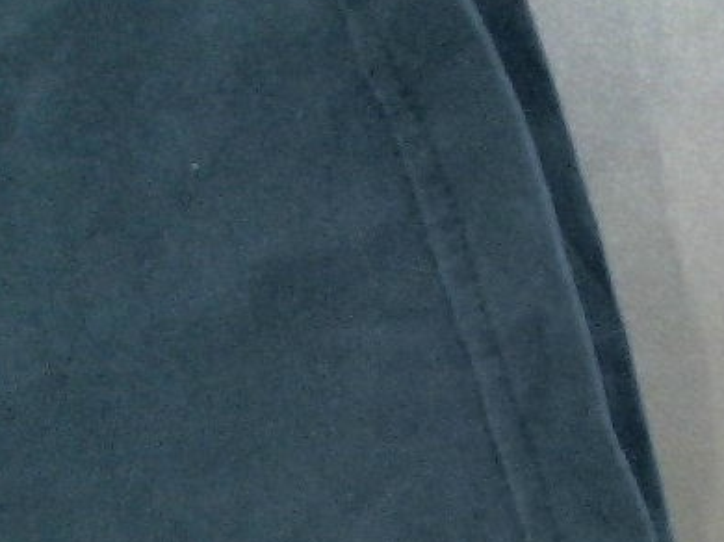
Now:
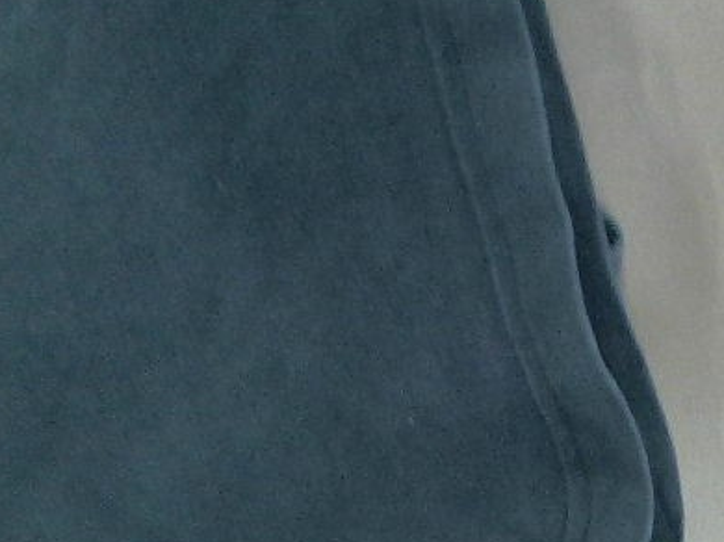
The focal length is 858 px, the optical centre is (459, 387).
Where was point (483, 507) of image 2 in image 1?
out of view
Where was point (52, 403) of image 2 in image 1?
out of view
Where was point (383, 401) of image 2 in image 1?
out of view
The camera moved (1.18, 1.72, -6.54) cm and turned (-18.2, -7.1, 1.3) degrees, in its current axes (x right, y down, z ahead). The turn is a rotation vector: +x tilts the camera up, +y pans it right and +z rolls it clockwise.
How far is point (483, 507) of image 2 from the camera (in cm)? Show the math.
Same point in image 1: out of view, so can't triangulate
Depth ~ 22.8 cm
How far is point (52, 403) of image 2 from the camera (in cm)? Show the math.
Same point in image 1: out of view, so can't triangulate
Depth ~ 25.5 cm
